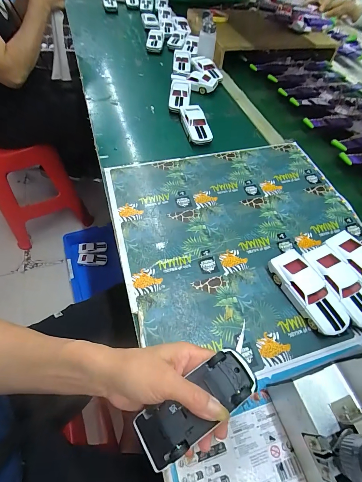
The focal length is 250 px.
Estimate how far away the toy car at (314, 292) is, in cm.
37.1
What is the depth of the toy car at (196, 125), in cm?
58.7
